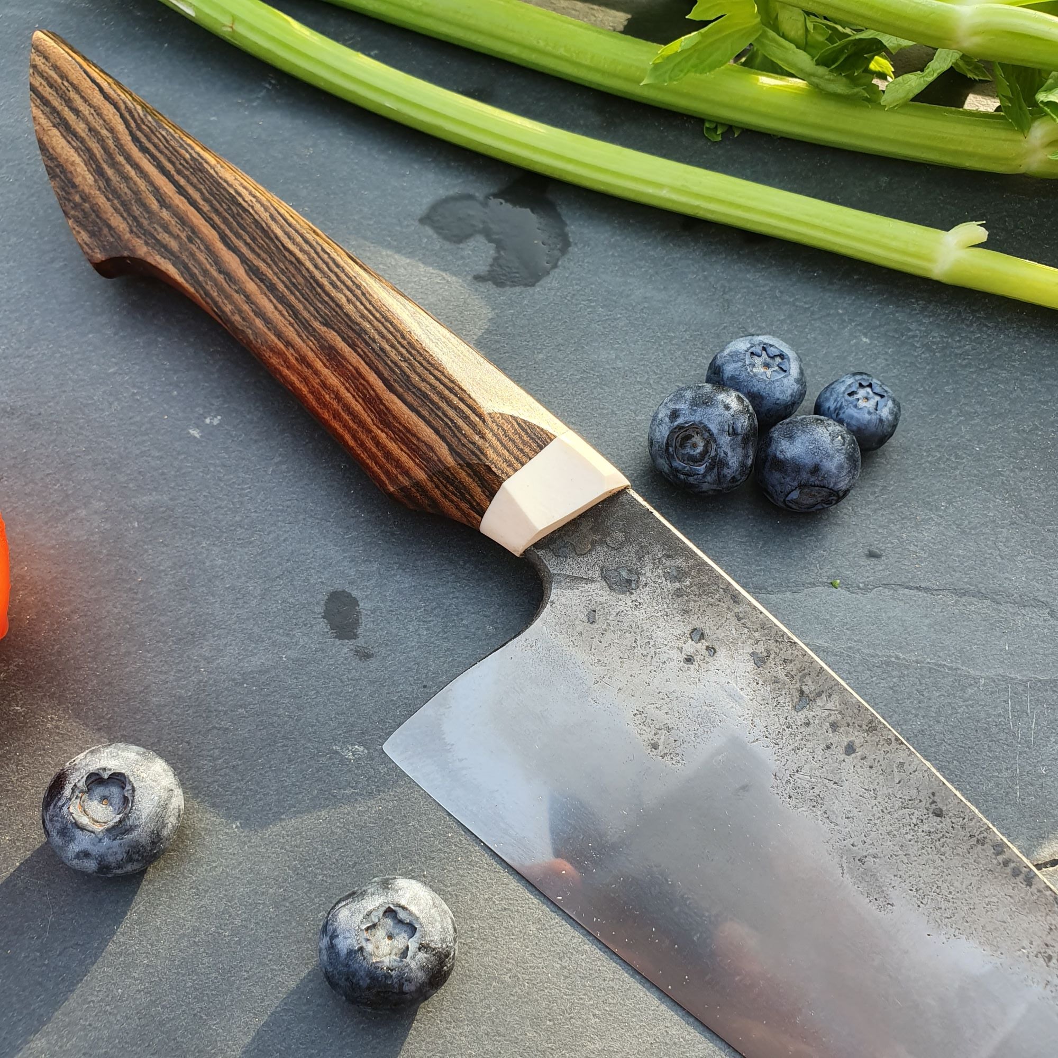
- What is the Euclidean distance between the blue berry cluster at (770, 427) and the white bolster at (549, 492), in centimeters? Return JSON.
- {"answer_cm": 4.5}
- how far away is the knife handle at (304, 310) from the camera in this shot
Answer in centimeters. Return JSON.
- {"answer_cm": 24.3}
